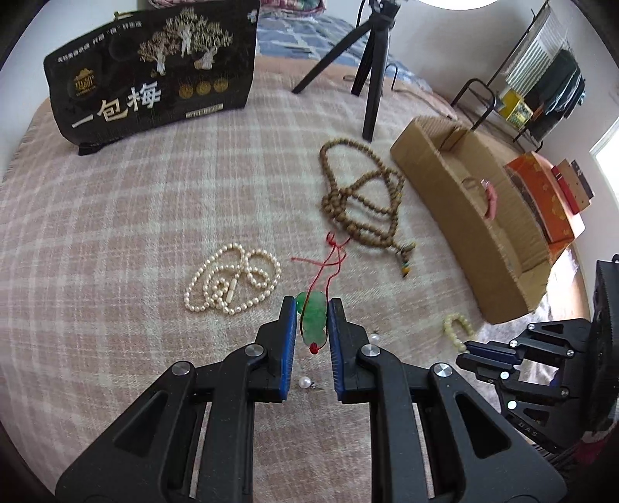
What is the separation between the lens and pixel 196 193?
18.8 centimetres

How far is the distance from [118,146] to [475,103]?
261.1 cm

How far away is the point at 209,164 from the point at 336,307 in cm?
17.9

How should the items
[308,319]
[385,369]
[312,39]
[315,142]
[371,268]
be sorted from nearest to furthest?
1. [385,369]
2. [308,319]
3. [371,268]
4. [315,142]
5. [312,39]

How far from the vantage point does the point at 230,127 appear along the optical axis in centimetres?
23.4

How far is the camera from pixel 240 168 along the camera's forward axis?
211mm

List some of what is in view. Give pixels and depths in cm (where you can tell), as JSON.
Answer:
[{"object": "white pearl necklace", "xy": [231, 282]}, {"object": "brown wooden bead necklace", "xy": [359, 193]}, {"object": "red cord", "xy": [314, 349]}, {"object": "pink plaid blanket", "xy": [115, 231], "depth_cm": 15.1}]

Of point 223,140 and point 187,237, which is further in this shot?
point 223,140

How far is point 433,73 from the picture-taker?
139.7 centimetres

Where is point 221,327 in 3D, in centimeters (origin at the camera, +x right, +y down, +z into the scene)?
(-6.1, 5.7, 14.9)

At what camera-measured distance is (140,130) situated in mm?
198

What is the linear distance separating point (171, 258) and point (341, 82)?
0.40 metres

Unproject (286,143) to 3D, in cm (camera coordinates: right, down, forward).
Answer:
(-2.6, -10.8, 24.1)

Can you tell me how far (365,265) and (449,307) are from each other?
0.340 ft

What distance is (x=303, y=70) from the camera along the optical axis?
345 millimetres

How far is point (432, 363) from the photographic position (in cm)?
17.4

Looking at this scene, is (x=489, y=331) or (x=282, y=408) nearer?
(x=282, y=408)

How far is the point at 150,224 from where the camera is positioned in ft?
0.54
